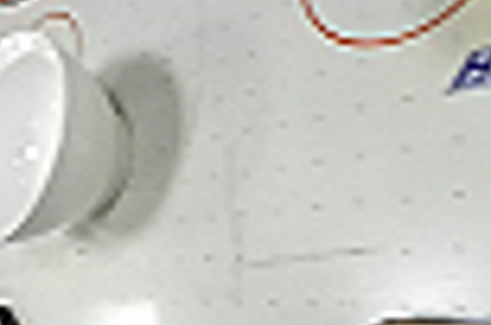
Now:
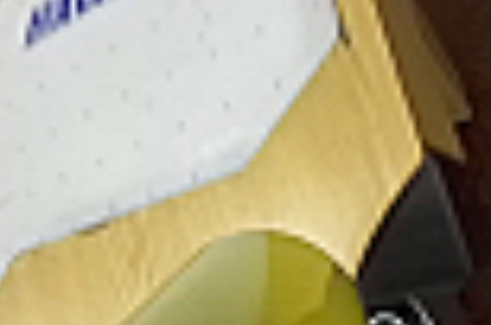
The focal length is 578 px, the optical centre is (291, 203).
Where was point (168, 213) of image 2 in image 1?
out of view
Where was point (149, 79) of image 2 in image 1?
out of view
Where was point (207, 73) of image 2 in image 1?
out of view
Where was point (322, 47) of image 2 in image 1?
out of view
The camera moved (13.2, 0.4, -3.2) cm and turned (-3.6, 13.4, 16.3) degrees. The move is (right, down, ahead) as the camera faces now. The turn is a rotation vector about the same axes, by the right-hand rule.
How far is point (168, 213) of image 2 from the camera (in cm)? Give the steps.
Same point in image 1: out of view, so can't triangulate
Estimated depth ≈ 25.0 cm
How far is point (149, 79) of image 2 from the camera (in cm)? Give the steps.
Same point in image 1: out of view, so can't triangulate
Estimated depth ≈ 27.1 cm
